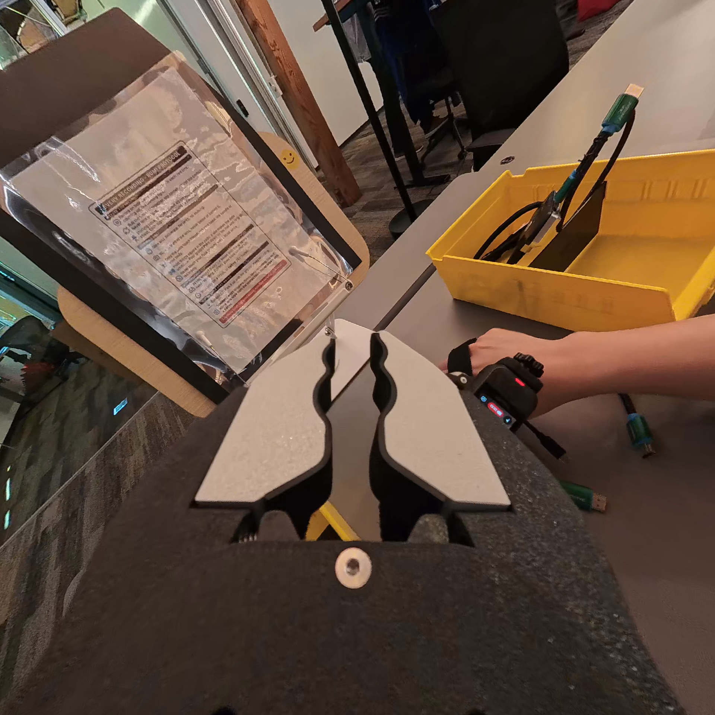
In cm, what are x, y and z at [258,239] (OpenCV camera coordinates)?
(-12.9, -15.4, 39.1)

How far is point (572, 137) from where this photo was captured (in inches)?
27.54

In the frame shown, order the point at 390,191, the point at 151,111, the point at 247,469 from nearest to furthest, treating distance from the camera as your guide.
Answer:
the point at 247,469 < the point at 151,111 < the point at 390,191

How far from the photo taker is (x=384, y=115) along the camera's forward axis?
15.048ft

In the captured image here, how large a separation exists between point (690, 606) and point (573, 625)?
11.89 inches

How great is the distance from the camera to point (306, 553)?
0.168 ft

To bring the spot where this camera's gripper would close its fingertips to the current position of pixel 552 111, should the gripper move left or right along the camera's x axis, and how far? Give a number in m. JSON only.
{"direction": "right", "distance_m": 0.538}

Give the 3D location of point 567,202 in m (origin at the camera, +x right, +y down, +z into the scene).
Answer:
(0.242, -0.179, 0.346)

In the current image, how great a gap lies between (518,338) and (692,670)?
25.3 cm

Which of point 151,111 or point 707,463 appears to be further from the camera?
point 151,111

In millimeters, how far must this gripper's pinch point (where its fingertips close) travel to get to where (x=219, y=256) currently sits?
309

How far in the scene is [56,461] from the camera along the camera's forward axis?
2.733m

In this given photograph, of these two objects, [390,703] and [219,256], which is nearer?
[390,703]

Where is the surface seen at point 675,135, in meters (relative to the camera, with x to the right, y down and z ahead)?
(0.577, -0.402, 0.544)

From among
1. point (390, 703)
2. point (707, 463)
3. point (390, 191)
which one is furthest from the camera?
point (390, 191)

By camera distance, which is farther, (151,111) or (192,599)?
(151,111)

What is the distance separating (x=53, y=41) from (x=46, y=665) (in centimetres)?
58.5

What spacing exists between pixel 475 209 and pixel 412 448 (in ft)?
1.684

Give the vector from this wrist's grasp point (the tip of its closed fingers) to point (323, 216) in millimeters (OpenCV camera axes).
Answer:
(-47, -191, 282)

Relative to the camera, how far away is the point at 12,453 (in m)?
3.451

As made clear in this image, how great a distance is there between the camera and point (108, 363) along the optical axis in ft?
8.796

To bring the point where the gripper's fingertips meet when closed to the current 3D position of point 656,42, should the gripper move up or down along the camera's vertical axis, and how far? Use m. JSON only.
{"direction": "up", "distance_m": 0.815}

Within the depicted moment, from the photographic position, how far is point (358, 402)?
0.477m

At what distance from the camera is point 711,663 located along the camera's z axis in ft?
0.647

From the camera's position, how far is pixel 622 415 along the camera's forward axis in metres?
0.303

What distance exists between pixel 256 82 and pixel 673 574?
204.51 inches

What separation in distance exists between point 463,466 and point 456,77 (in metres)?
1.502
